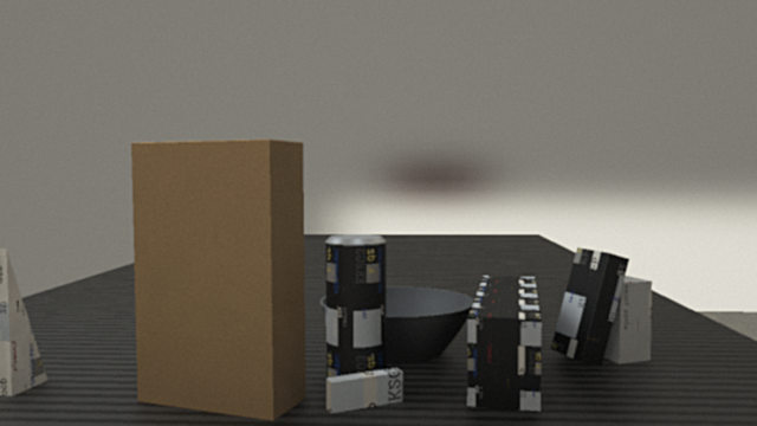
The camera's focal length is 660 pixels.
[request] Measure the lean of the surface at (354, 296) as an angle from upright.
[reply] approx. 0°
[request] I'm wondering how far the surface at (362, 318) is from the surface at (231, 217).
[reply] approx. 141 millimetres
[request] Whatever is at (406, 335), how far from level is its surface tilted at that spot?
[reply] approx. 59°
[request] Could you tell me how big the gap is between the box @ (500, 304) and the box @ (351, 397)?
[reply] approx. 53 millimetres
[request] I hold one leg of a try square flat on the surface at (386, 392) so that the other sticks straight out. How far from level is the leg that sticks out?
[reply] approx. 0°
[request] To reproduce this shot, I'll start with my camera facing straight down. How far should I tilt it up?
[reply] approx. 87°
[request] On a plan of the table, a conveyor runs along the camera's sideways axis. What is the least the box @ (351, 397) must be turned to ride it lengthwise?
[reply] approx. 25°
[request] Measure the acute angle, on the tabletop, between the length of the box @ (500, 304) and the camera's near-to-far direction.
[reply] approx. 12°
